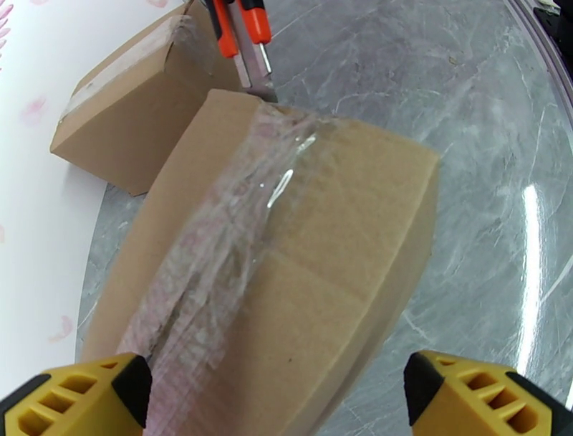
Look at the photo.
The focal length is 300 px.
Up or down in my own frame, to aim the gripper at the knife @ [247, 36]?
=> up
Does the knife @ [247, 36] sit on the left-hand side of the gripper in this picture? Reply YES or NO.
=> YES
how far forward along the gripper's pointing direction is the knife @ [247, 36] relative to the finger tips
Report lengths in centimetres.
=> 10.6
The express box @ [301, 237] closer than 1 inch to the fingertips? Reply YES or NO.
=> NO
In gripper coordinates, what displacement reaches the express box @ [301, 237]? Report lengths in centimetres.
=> right 0.6, up 2.9, forward 3.9
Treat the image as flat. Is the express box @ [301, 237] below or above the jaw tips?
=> above
